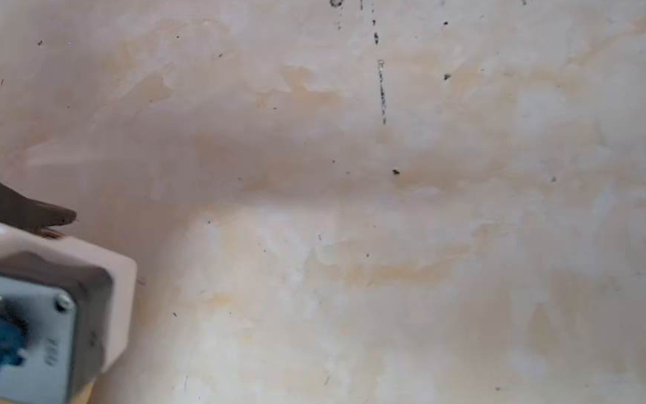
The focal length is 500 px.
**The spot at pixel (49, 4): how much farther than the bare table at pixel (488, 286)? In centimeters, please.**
The spot at pixel (49, 4) sits 16.9 cm further back.

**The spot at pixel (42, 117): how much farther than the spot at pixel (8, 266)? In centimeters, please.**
The spot at pixel (42, 117) sits 26.3 cm further back.

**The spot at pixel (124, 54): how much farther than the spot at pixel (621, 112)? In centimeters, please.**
The spot at pixel (124, 54) sits 9.7 cm further back.

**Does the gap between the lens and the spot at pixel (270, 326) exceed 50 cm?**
No.

